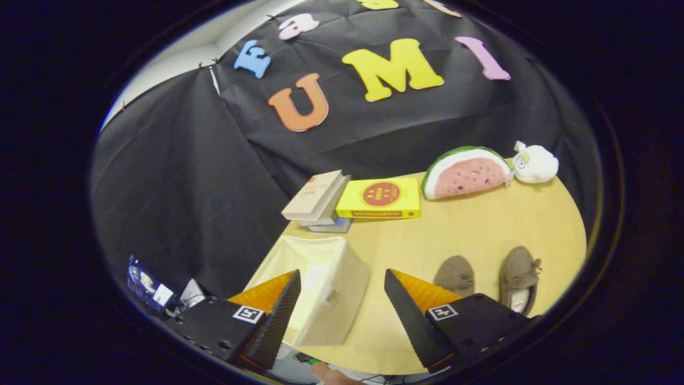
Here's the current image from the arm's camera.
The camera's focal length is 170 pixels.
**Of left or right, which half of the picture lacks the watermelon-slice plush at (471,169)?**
left

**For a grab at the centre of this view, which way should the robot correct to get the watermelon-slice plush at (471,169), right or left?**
right

